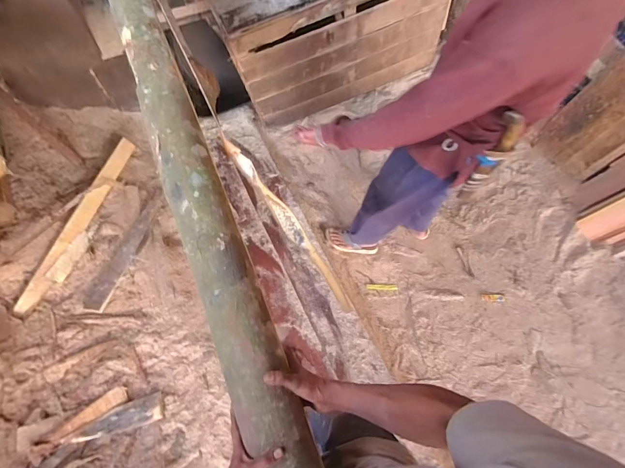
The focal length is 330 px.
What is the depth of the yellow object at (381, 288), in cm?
157.6
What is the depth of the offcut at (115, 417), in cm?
113.3
